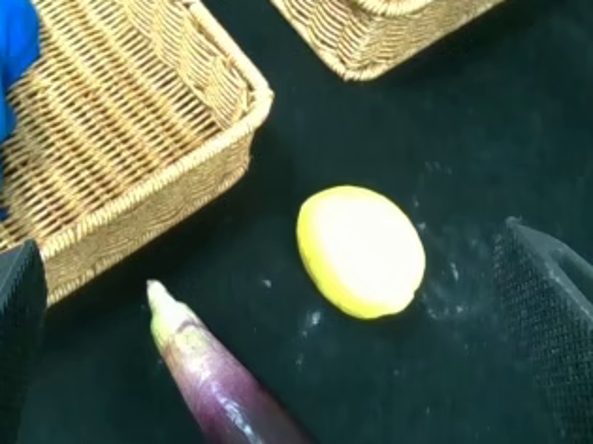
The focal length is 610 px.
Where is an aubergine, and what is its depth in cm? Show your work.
Position in the image: (260, 435)
Endpoints: (213, 443), (272, 397)
Size in the image = √((272 - 213)² + (443 - 397)²) = 75 px
Actual size ≈ 3.8 cm
Distance = focal length × actual size / size in the image = 610 × 3.8 / 75 = 30.9 cm
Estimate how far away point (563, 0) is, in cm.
49.5
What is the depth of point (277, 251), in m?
0.381
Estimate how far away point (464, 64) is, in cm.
45.8
